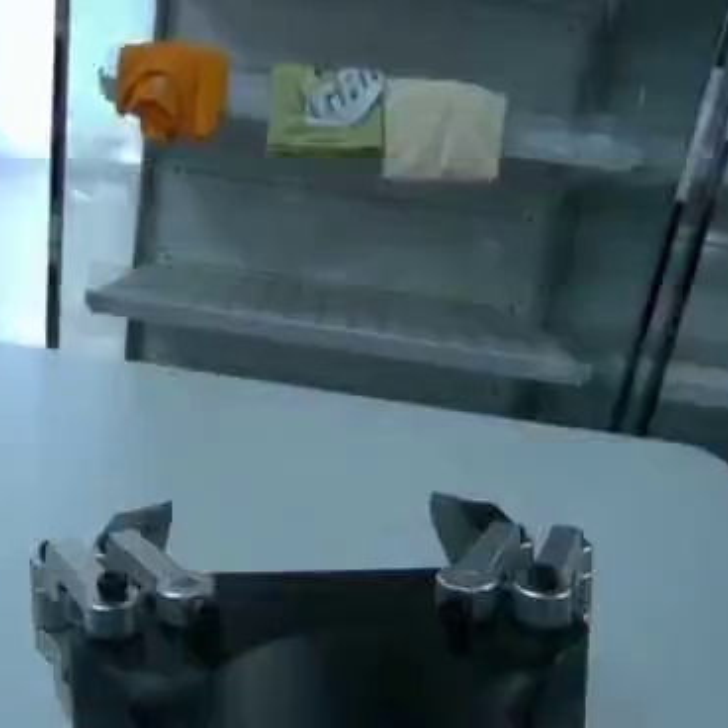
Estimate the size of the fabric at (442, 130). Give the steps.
Real span ≈ 18.9 cm
Endpoints: (387, 129), (504, 133)
Span in the image = √((504 − 387)² + (133 − 129)²) = 117 px
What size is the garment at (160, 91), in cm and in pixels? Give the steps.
Real span ≈ 18.4 cm
Endpoints: (117, 91), (226, 91)
Span in the image = 226 − 117 = 109 px
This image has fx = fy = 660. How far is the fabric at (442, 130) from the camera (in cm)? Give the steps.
Depth = focal length × real span / span in the image = 660 × 18.9 / 117 = 106.6 cm
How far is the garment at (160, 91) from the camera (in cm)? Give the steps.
Depth = focal length × real span / span in the image = 660 × 18.4 / 109 = 111.4 cm
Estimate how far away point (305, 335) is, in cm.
116.0
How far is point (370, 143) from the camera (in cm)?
106.2
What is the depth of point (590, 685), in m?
0.29
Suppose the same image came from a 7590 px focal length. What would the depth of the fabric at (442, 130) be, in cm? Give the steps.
Depth = focal length × real span / span in the image = 7590 × 18.9 / 117 = 1226.1 cm
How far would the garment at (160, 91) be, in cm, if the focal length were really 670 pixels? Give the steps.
Depth = focal length × real span / span in the image = 670 × 18.4 / 109 = 113.1 cm
